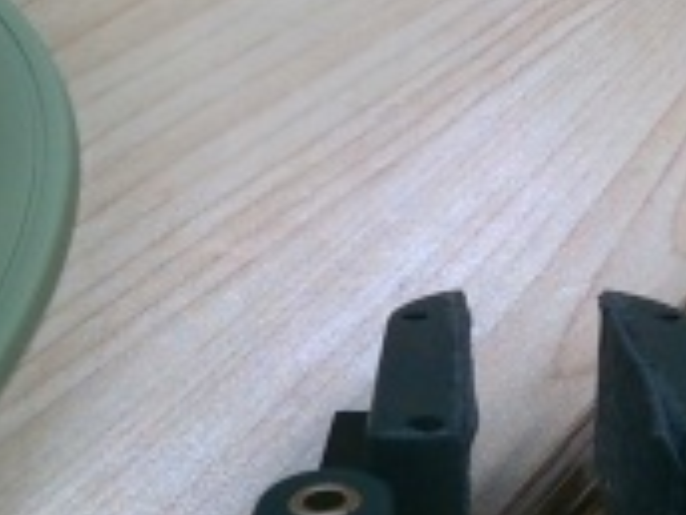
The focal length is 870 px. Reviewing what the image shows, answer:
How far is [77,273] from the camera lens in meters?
0.158

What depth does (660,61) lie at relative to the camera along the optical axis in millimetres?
185

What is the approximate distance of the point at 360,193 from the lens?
16.6 cm

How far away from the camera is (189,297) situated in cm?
15.3

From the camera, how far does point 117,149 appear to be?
6.87 inches

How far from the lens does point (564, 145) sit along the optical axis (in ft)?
0.563

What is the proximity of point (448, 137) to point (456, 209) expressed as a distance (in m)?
0.018

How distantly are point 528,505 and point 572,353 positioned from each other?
3.1 cm

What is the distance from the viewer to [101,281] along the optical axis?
157 millimetres

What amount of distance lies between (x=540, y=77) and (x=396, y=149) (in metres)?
0.037

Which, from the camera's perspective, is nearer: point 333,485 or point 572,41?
point 333,485

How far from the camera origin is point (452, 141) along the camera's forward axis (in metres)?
0.173

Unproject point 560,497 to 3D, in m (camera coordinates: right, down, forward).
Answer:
(0.031, 0.034, 0.117)

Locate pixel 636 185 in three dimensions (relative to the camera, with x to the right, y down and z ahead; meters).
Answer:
(0.057, -0.014, 0.164)

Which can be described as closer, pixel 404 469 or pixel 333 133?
pixel 404 469

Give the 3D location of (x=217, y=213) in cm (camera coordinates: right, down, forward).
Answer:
(-2.2, -0.8, 16.5)

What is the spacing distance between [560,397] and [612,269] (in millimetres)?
30

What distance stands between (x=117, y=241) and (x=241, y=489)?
55 mm

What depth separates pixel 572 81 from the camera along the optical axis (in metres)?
0.182

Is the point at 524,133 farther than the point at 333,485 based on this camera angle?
Yes

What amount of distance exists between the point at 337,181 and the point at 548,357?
0.054 metres
